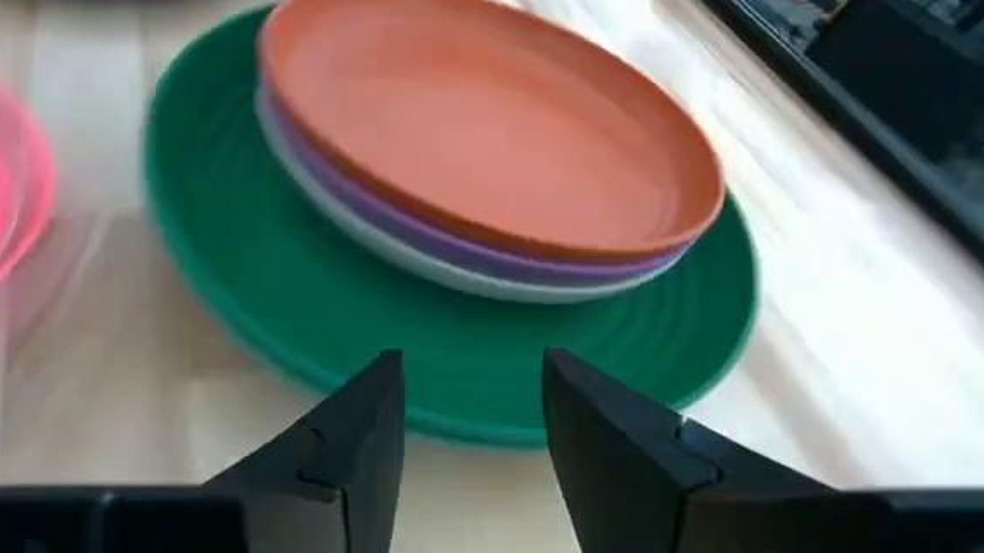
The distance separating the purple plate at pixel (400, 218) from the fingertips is 8.0 centimetres.
